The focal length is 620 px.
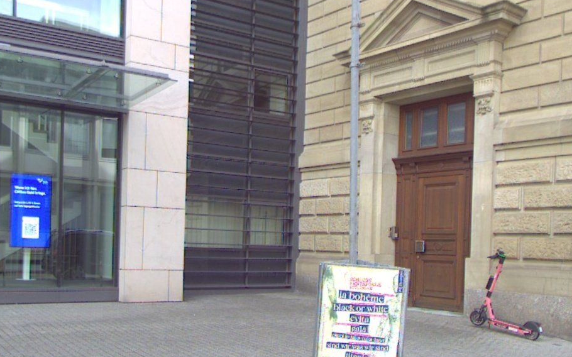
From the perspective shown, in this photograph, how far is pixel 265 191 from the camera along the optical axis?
14.2m

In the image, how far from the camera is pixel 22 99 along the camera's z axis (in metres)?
10.4

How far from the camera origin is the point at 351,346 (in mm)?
4712

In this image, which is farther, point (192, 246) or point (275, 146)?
point (275, 146)

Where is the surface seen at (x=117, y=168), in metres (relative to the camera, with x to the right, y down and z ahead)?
(-3.06, -0.19, 11.07)

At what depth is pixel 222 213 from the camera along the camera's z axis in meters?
14.1

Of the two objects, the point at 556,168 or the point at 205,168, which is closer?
the point at 556,168

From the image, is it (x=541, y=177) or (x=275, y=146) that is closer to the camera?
(x=541, y=177)

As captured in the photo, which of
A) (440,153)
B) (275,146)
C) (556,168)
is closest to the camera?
(556,168)

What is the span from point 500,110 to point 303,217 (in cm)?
479

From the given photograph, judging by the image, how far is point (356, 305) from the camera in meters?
4.76

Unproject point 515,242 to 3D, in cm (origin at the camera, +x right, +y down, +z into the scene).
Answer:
(371, 103, 1060)

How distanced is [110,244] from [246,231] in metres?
3.57

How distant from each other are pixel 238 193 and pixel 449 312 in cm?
511

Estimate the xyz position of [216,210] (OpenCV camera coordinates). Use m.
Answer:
(-1.50, 0.65, 13.19)

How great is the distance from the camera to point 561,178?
1018 centimetres

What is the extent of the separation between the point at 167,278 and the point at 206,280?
1.70 meters

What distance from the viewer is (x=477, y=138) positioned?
1112cm

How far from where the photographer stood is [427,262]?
12410 millimetres

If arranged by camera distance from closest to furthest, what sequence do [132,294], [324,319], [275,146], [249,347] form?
[324,319]
[249,347]
[132,294]
[275,146]

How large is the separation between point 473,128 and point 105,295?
7.02 m

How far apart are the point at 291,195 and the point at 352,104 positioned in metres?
9.25

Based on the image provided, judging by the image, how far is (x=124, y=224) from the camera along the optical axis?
10.9m
